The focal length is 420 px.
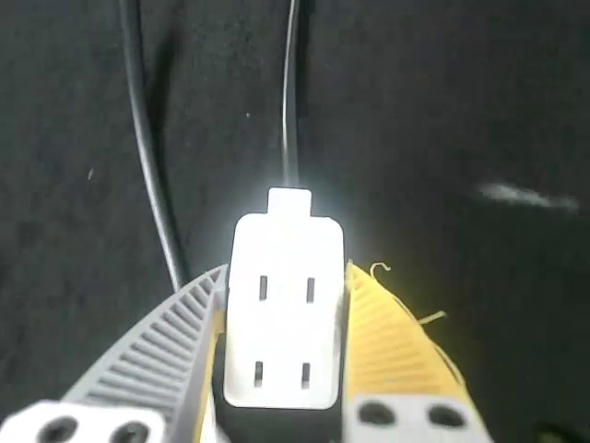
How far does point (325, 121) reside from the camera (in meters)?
0.139

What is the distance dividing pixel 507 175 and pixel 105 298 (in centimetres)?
14.5

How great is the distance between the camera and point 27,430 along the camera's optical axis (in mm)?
68

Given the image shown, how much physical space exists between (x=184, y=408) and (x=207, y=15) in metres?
0.119

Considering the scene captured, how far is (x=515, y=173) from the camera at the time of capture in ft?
0.460

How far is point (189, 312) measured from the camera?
0.104m

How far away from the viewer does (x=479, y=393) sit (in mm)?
151

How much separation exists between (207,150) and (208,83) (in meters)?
0.022

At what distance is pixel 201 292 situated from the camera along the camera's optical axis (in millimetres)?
112

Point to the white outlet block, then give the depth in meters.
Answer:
(287, 315), 0.119 meters

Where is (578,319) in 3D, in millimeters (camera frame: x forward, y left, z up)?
(147, -103, -37)

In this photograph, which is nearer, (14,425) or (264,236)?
(14,425)

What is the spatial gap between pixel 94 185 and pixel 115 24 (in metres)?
0.053

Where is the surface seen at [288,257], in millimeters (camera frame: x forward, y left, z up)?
(121, -1, -12)

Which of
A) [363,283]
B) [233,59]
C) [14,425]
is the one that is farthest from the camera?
[233,59]

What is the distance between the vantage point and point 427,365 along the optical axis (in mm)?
88

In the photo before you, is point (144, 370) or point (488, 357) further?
point (488, 357)

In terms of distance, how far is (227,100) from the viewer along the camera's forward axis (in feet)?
0.468
